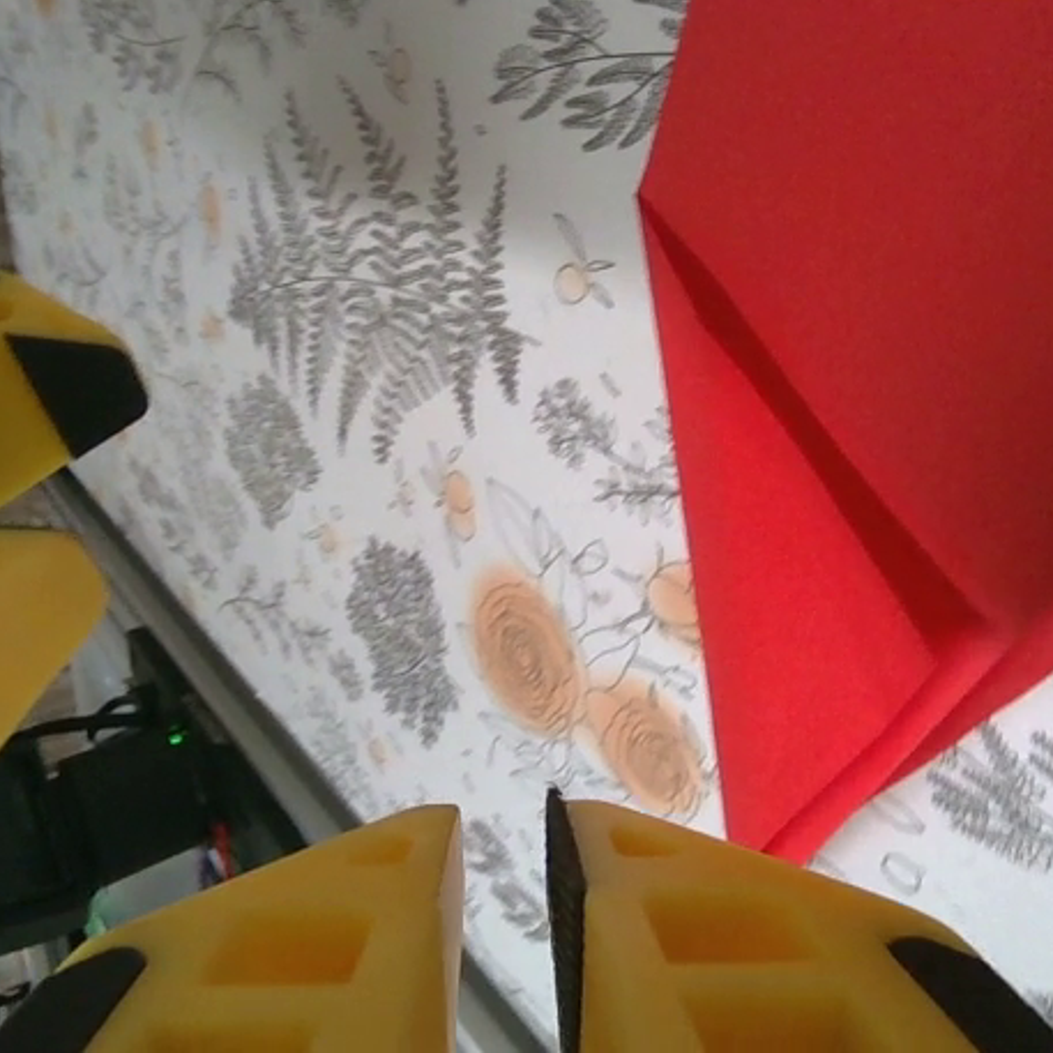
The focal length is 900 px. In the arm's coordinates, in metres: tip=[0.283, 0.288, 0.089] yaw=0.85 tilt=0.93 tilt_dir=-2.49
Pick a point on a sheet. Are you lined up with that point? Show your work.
Sheet: at (332, 176)
Going straight down, the gripper lands at: (851, 667)
Error right in the picture ~ -0.164 m
Error up in the picture ~ 0.078 m
Picture right, in the arm's axes = (cos(yaw), sin(yaw)) = (cos(0.85), sin(0.85)) = (0.660, 0.751)
Picture up, in the arm's axes = (-sin(yaw), cos(yaw)) = (-0.751, 0.660)
Move = error right * picture right + error up * picture up = -0.164 * (0.660, 0.751) + 0.078 * (-0.751, 0.660) = (-0.167, -0.072) m
Target = tip + move = (0.283, 0.288) + (-0.167, -0.072) = (0.116, 0.216) m
Distance to move = sqrt((-0.167)**2 + (-0.072)**2) = 0.182 m
Lined up (within 0.02 m)? 0.182 >= 0.02, so no
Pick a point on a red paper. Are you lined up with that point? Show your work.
Red paper: at (936, 190)
Going straight down, the gripper lands at: (851, 667)
Error right in the picture ~ 0.002 m
Error up in the picture ~ 0.066 m
Picture right, in the arm's axes = (cos(yaw), sin(yaw)) = (cos(0.85), sin(0.85)) = (0.660, 0.751)
Picture up, in the arm's axes = (-sin(yaw), cos(yaw)) = (-0.751, 0.660)
Move = error right * picture right + error up * picture up = 0.002 * (0.660, 0.751) + 0.066 * (-0.751, 0.660) = (-0.048, 0.045) m
Target = tip + move = (0.283, 0.288) + (-0.048, 0.045) = (0.235, 0.333) m
Distance to move = sqrt((-0.048)**2 + 0.045**2) = 0.066 m
Lined up (within 0.02 m)? 0.066 >= 0.02, so no
